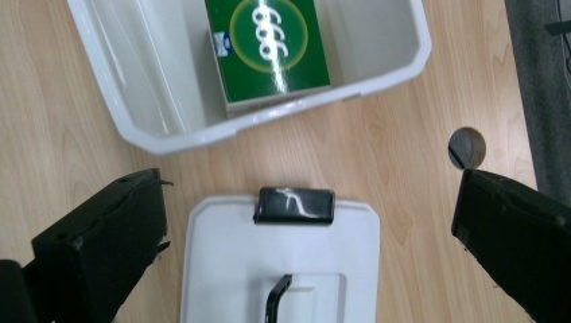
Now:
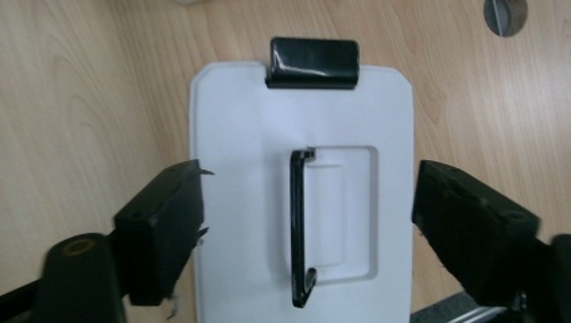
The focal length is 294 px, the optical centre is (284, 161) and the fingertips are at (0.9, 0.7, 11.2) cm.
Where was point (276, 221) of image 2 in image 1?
out of view
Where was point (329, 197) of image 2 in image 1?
[300, 316]
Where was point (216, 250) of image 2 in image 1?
out of view
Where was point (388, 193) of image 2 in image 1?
[353, 314]
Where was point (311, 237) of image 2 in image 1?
out of view
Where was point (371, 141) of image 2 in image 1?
[340, 270]
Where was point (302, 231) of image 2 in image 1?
out of view
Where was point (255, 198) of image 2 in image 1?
[234, 318]
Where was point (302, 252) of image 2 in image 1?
out of view
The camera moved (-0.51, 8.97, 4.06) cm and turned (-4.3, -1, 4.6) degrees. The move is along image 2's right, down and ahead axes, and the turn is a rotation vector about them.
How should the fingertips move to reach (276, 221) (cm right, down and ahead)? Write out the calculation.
Same point in image 1: out of view, so can't triangulate
Estimated depth ≈ 22.1 cm
Right of the camera = (x − centre x) × depth / focal length = (276 − 284) × 22.1 / 294 = -0.6 cm
Down from the camera = (y − centre y) × depth / focal length = (221 − 161) × 22.1 / 294 = 4.5 cm
From the fingertips = (right, down, depth) − fingertips = (-0.6, 4.5, 22.1) − (0.9, 0.7, 11.2) = (-1.5, 3.8, 10.9) cm
Would the fingertips close on that exact spot? no
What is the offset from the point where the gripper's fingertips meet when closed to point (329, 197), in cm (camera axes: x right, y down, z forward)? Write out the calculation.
Same point in image 1: (300, 316)
Lens distortion: small
Corrected for the turn = (300, 316) rotated by (4.3, 1, -4.6) degrees = (316, 287)
Shift in y = 287 − 197 = 90 px
Pixels from centre = 287 − 161 = 126 px
Depth = (focal length × move down − pixels from centre × move ahead) / shift = (294 × 8.97 − 126 × 4.06) / 90 = (2637.18 − 511.56) / 90 = 2125.62 / 90 = 23.6 cm
Right of the camera = (x − centre x) × depth / focal length = (329 − 284) × 23.6 / 294 = 3.6 cm
Down from the camera = (y − centre y) × depth / focal length = (197 − 161) × 23.6 / 294 = 2.9 cm
From the fingertips = (right, down, depth) − fingertips = (3.6, 2.9, 23.6) − (0.9, 0.7, 11.2) = (2.7, 2.2, 12.4) cm
Would the fingertips close on that exact spot? no
